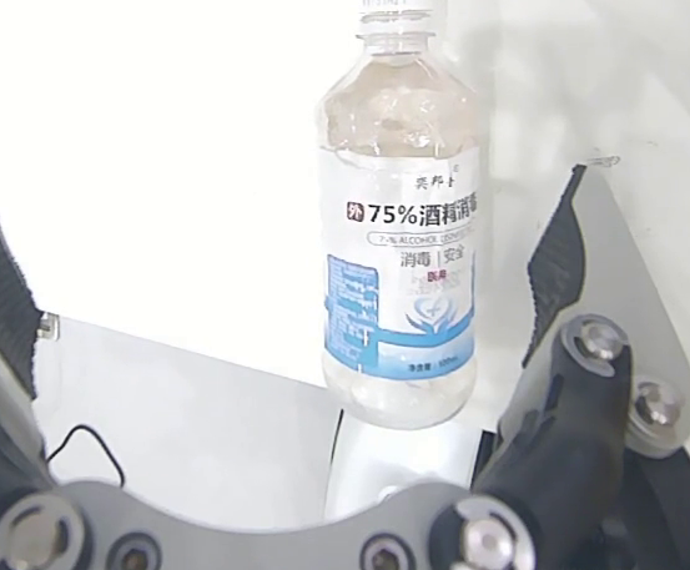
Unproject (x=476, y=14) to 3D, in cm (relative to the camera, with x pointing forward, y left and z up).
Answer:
(24.5, -5.7, 11.4)

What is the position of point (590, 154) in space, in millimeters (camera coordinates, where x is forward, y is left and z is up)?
(265, -106, 56)

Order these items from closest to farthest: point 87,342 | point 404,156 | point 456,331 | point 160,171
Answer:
point 404,156, point 456,331, point 160,171, point 87,342

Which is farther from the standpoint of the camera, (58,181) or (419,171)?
(58,181)

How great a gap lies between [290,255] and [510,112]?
0.416 ft

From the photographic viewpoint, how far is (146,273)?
330 millimetres

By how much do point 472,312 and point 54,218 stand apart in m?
0.231

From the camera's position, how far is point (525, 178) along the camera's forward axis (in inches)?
10.78

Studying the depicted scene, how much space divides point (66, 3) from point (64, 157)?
0.277 ft

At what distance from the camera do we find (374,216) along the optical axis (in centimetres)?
22.6

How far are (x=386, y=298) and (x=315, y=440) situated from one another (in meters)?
0.956

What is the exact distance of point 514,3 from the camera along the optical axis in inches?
9.49

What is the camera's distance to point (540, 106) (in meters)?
0.259

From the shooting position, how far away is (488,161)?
10.75 inches

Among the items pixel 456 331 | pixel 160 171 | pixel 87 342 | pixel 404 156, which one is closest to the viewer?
pixel 404 156

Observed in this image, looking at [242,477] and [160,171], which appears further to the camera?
[242,477]

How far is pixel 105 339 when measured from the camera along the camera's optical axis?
1139 millimetres

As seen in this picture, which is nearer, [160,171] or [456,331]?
[456,331]

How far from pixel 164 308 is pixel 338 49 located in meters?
0.175

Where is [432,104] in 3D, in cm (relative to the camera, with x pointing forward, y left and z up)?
(21.7, -3.3, 6.6)

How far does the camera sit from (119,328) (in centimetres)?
35.1

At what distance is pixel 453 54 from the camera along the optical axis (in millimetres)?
254

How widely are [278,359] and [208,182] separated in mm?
105
